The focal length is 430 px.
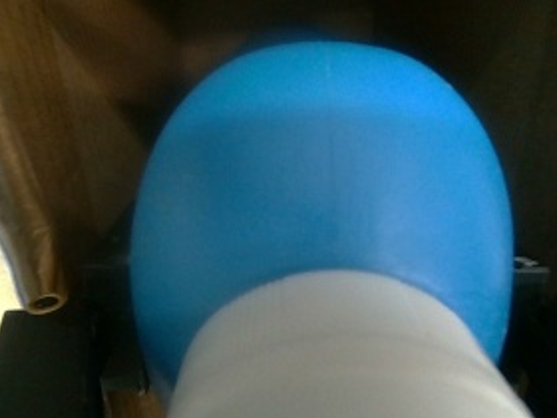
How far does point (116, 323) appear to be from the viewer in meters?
0.082

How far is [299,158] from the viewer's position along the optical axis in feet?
0.231

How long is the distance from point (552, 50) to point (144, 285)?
0.088 metres

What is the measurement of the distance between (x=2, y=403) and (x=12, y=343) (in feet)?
0.037

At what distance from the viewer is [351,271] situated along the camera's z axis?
0.222 feet

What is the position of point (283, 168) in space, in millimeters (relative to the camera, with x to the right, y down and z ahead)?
(1, -7, 70)

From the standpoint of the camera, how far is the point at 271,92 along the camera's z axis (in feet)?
0.241

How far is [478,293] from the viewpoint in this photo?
7.6 cm

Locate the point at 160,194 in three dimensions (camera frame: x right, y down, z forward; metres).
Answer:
(-0.021, -0.003, 0.076)

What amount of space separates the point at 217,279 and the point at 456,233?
41 millimetres

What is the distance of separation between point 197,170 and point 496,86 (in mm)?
74

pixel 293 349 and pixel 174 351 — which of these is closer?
pixel 293 349

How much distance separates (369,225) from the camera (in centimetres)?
7.0

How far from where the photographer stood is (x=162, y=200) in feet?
0.249

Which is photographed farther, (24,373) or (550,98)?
(550,98)

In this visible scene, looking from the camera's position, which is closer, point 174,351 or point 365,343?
point 365,343

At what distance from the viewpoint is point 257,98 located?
73 mm

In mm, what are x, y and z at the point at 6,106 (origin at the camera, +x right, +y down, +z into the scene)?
(-38, -14, 58)

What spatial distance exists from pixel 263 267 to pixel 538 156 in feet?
0.200

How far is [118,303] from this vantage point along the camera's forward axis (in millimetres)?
82

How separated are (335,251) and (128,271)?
0.040 metres
